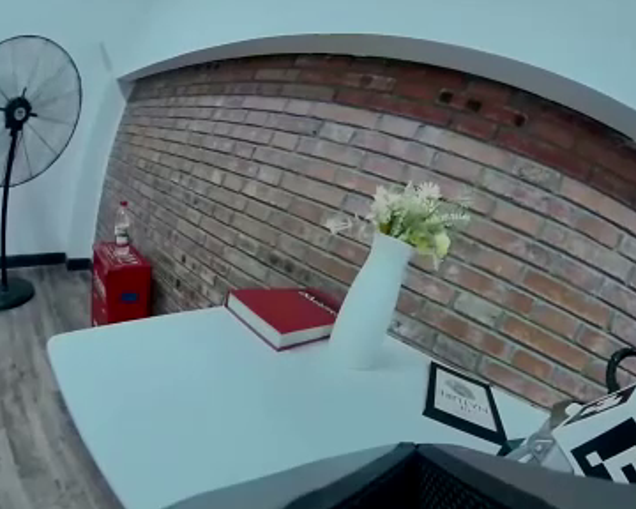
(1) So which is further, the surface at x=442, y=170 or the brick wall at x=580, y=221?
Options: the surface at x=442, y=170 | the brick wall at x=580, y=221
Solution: the surface at x=442, y=170
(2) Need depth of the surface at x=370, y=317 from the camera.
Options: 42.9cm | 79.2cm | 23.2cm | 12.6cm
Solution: 42.9cm
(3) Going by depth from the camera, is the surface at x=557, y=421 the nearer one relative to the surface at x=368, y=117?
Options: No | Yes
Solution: Yes
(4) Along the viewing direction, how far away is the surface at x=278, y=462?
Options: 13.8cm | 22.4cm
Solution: 22.4cm
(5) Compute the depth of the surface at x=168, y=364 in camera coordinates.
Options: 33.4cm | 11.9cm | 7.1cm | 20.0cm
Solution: 33.4cm
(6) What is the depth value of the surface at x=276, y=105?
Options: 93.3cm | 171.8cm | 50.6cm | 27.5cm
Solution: 93.3cm
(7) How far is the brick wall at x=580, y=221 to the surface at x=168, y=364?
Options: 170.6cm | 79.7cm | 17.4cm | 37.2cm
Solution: 79.7cm
